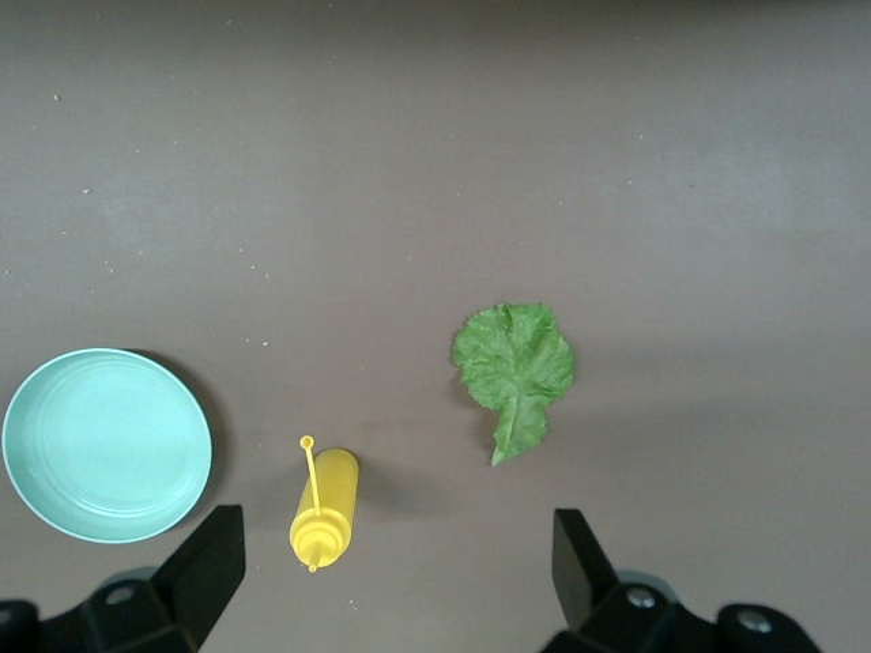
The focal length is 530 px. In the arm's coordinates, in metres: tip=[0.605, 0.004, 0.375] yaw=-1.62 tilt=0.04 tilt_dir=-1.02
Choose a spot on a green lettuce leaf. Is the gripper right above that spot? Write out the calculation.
Green lettuce leaf: at (512, 354)
Going straight down, the gripper lands at: (412, 353)
Offset right in the picture ≈ 0.101 m
Offset up in the picture ≈ -0.002 m
Picture right, in the arm's axes = (cos(yaw), sin(yaw)) = (cos(-1.62), sin(-1.62)) = (-0.049, -0.999)
Picture up, in the arm's axes = (-sin(yaw), cos(yaw)) = (0.999, -0.049)
Move = offset right × picture right + offset up × picture up = 0.101 × (-0.049, -0.999) + (-0.002) × (0.999, -0.049) = (-0.007, -0.101) m
New position = tip + move = (0.605, 0.004) + (-0.007, -0.101) = (0.598, -0.097) m
Distance to move = √((-0.007)² + (-0.101)²) = 0.101 m
Lined up (within 0.02 m)? 0.101 ≥ 0.02, so no
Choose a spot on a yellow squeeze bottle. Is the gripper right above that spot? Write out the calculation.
Yellow squeeze bottle: at (321, 524)
Going straight down, the gripper lands at: (412, 353)
Offset right in the picture ≈ -0.071 m
Offset up in the picture ≈ -0.110 m
Picture right, in the arm's axes = (cos(yaw), sin(yaw)) = (cos(-1.62), sin(-1.62)) = (-0.049, -0.999)
Picture up, in the arm's axes = (-sin(yaw), cos(yaw)) = (0.999, -0.049)
Move = offset right × picture right + offset up × picture up = -0.071 × (-0.049, -0.999) + (-0.110) × (0.999, -0.049) = (-0.106, 0.076) m
New position = tip + move = (0.605, 0.004) + (-0.106, 0.076) = (0.499, 0.080) m
Distance to move = √((-0.106)² + 0.076²) = 0.130 m
Lined up (within 0.02 m)? 0.130 ≥ 0.02, so no
